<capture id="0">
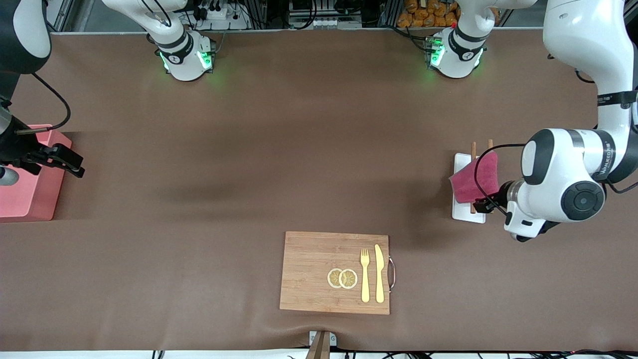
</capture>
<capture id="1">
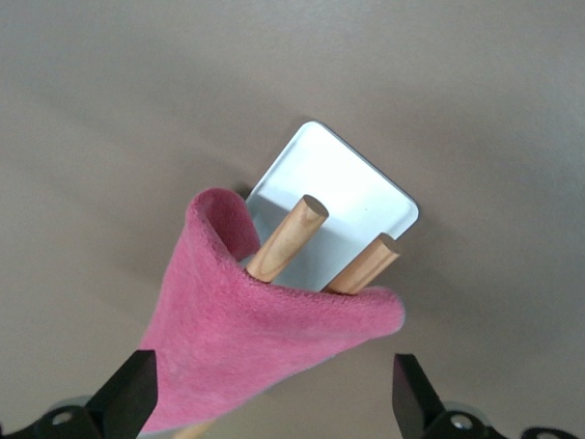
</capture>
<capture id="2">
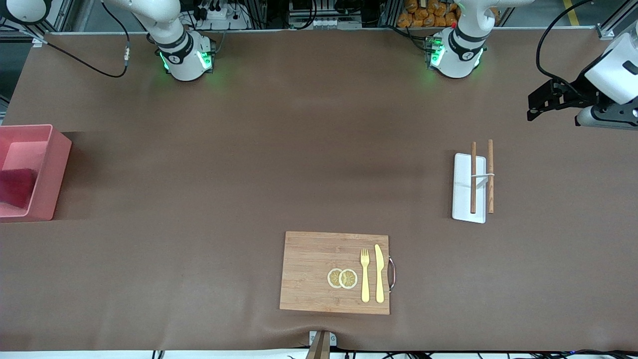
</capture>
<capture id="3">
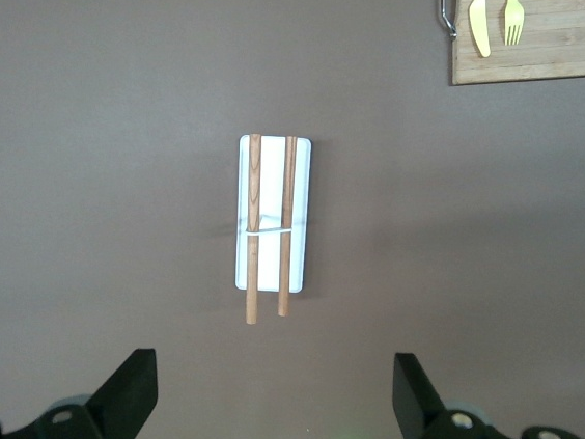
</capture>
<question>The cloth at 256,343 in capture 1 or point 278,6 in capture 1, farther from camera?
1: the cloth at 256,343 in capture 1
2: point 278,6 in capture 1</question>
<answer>2: point 278,6 in capture 1</answer>
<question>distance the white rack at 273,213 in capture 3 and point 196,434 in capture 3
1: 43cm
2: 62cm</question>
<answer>1: 43cm</answer>
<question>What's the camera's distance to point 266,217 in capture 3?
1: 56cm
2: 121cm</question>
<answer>1: 56cm</answer>
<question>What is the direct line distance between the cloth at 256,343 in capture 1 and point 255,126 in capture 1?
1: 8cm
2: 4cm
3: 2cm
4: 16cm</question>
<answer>4: 16cm</answer>
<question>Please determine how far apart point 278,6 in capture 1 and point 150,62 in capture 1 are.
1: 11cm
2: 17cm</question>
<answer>1: 11cm</answer>
